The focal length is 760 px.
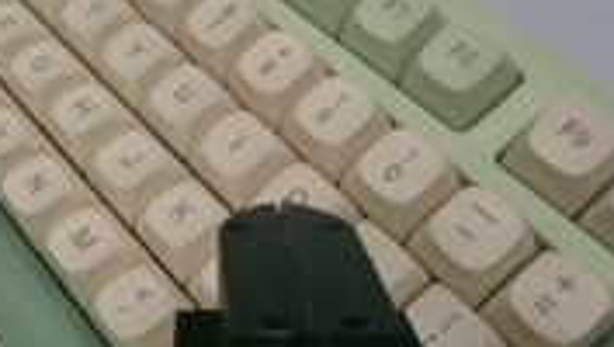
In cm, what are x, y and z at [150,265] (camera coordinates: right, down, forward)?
(-3.2, 1.9, 15.1)

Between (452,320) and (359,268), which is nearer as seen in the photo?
(359,268)

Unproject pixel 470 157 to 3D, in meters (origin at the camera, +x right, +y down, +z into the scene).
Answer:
(0.033, -0.003, 0.160)

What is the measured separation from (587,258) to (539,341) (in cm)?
2.1

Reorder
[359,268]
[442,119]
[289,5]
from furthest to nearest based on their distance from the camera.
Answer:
[289,5] > [442,119] > [359,268]

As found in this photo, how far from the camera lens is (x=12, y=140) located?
0.166 m

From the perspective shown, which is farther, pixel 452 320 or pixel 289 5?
pixel 289 5

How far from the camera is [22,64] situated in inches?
7.01

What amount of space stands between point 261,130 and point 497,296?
5.8 cm

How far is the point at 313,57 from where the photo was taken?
0.550 feet

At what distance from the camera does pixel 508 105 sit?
16.6 centimetres

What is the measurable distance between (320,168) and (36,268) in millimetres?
63

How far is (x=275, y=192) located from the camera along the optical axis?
0.507 feet

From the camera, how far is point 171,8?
18.1 cm

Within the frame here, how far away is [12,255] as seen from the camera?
0.497 feet

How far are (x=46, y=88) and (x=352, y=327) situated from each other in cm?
12.2

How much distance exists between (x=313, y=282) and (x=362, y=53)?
0.097 meters

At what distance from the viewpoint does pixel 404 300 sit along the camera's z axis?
0.143 m

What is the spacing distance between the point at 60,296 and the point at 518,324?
0.088 m

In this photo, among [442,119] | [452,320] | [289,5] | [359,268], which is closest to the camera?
[359,268]

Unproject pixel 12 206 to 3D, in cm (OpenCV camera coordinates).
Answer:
(-6.4, 0.7, 15.7)

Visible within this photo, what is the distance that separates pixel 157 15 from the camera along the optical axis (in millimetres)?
185
